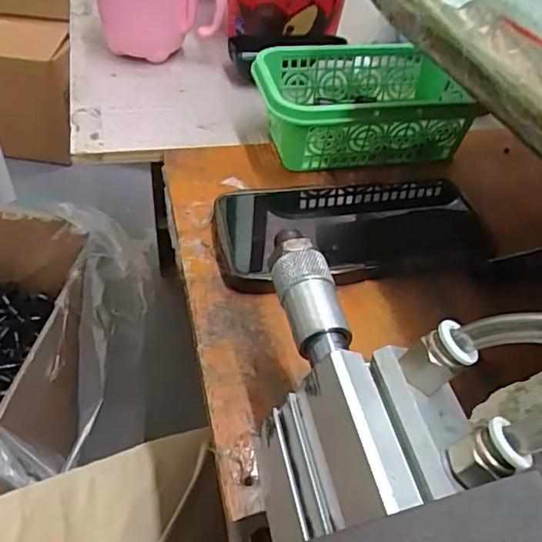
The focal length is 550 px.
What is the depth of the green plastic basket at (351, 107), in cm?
40.8
